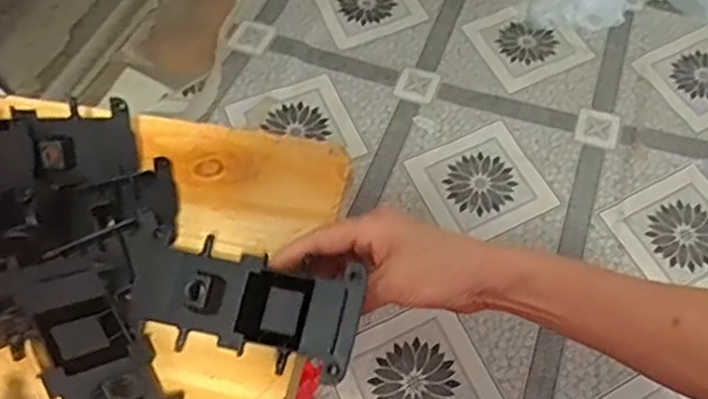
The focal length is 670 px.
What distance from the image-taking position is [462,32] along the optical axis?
1415 mm

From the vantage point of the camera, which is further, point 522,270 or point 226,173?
point 226,173

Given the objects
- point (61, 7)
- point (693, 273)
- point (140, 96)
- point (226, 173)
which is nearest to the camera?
point (226, 173)

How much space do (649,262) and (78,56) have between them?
1130mm

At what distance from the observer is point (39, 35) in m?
1.405

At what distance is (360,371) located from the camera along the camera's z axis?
0.991 meters

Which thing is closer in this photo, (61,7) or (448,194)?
(448,194)

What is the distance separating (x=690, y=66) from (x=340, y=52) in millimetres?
706

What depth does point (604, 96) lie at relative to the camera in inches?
50.26

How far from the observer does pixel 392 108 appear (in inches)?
50.98

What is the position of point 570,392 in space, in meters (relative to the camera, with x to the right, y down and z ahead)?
(0.318, 0.284, 0.942)

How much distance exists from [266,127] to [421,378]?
1.820 feet

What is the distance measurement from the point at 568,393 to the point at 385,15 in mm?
892

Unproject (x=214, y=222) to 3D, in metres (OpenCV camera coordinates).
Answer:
(-0.101, 0.017, 0.500)

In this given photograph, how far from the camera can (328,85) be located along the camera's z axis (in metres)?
1.319

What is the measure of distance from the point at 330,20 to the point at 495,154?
0.482 metres

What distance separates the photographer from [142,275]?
45.4 centimetres

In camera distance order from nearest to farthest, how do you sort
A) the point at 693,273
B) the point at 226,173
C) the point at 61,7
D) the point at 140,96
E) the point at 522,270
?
the point at 522,270
the point at 226,173
the point at 693,273
the point at 140,96
the point at 61,7

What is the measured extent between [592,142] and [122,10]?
989 mm

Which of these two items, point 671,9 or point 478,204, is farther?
point 671,9

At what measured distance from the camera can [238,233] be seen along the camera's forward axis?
1.619 feet

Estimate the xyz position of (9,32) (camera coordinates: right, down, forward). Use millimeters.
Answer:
(-684, -329, 1427)

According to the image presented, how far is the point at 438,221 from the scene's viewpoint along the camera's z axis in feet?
3.769
